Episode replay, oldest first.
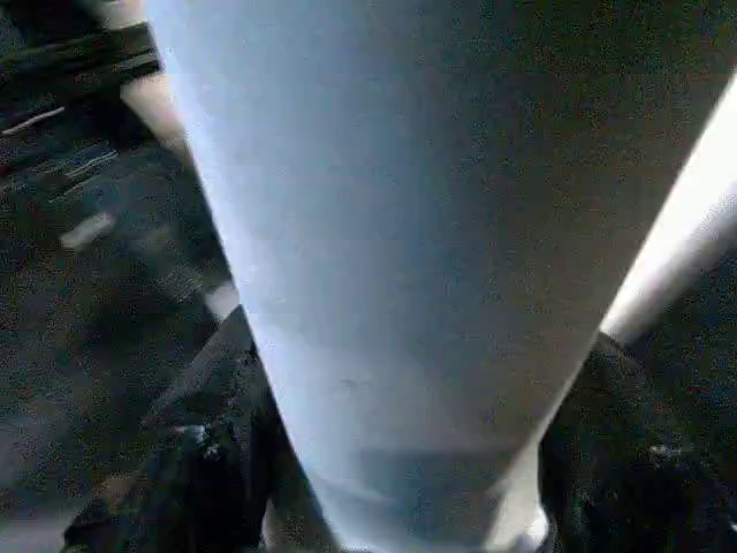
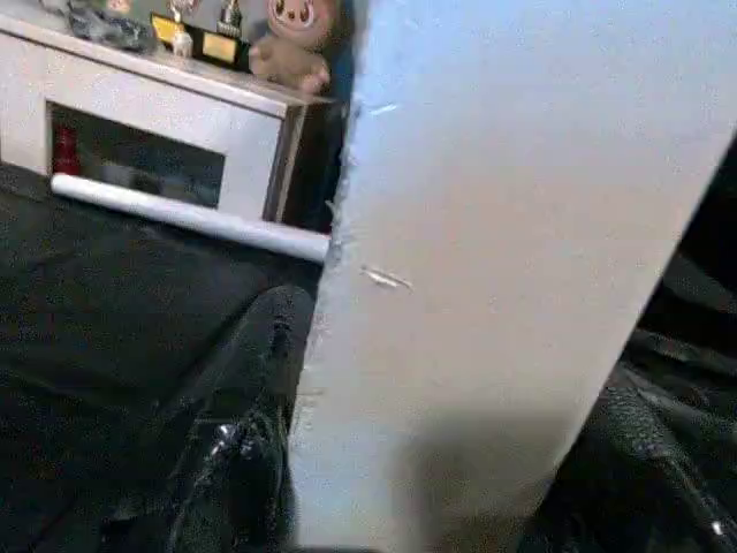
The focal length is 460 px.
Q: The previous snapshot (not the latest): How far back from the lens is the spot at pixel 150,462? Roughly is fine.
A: 6 centimeters
